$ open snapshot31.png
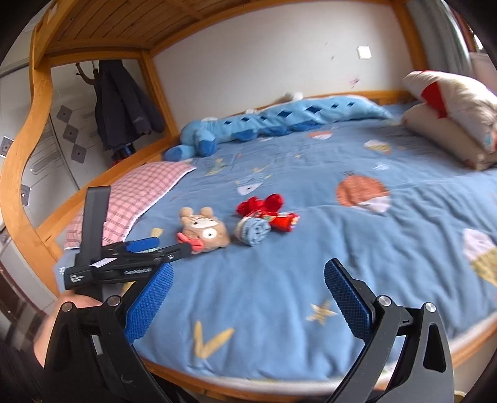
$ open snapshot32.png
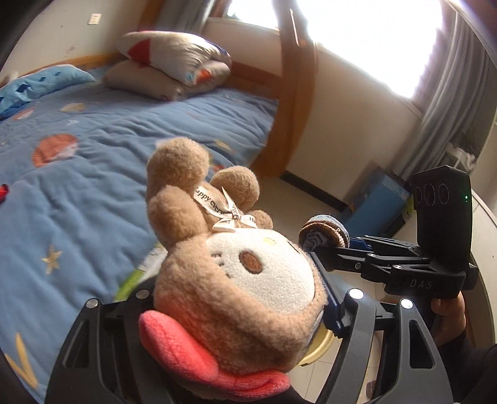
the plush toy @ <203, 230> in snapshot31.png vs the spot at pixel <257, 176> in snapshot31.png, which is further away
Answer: It would be the spot at pixel <257, 176> in snapshot31.png.
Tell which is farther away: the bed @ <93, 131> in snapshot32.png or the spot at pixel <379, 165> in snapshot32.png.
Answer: That would be the spot at pixel <379, 165> in snapshot32.png.
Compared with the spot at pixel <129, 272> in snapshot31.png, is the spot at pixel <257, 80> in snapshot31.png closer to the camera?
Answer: nope
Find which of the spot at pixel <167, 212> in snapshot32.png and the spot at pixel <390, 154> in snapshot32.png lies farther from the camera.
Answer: the spot at pixel <390, 154> in snapshot32.png
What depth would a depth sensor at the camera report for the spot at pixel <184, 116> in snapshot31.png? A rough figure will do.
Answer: It's 132cm away.
